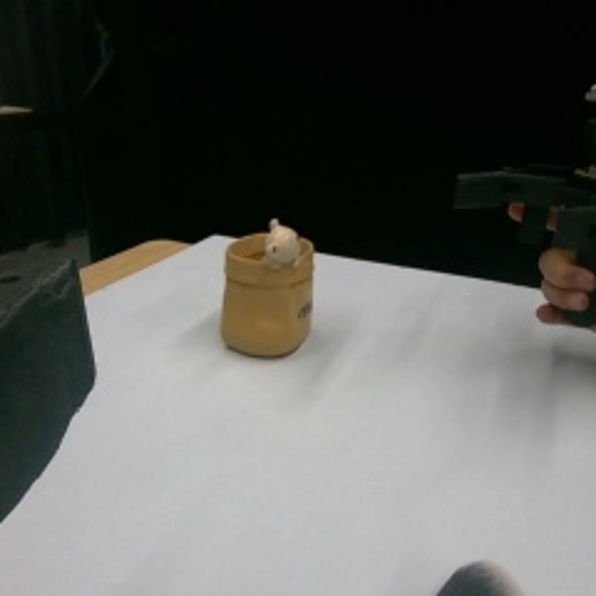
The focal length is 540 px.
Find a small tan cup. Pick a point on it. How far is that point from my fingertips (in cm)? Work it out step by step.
Where the fingertips would meet: pixel (366, 307), depth: about 11.2 cm
Small tan cup: pixel (269, 294), depth: about 40.7 cm
Forward = object depth - fingertip depth = 40.7 - 11.2 = 29.5 cm
Right of the fingertips: about -4.7 cm
Down from the fingertips: about -0.5 cm
Straight-line distance = sqrt(forward^2 + right^2 + down^2) = sqrt(29.5^2 + (-4.7)^2 + (-0.5)^2) = 29.9 cm
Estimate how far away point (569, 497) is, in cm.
29.8
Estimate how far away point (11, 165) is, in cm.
232.5
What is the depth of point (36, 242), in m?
2.51
